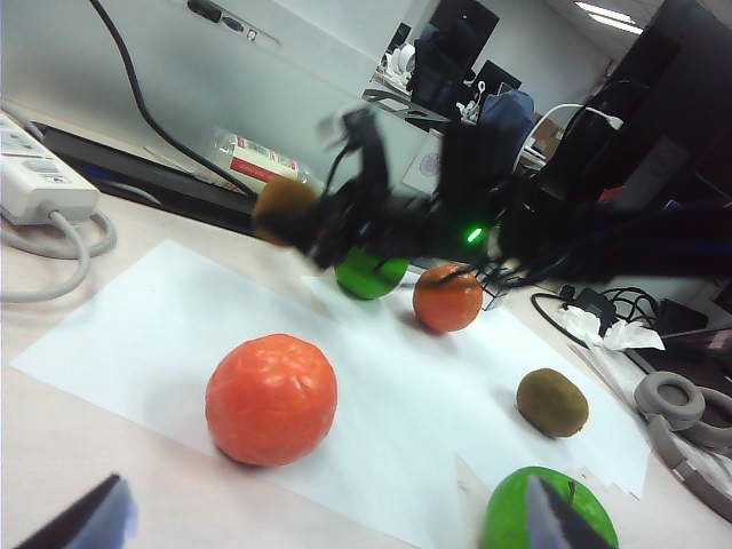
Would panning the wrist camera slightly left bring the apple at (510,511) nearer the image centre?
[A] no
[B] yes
[A] no
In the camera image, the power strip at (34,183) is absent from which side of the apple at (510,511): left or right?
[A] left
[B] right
[B] right
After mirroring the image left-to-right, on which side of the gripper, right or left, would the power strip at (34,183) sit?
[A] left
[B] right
[B] right
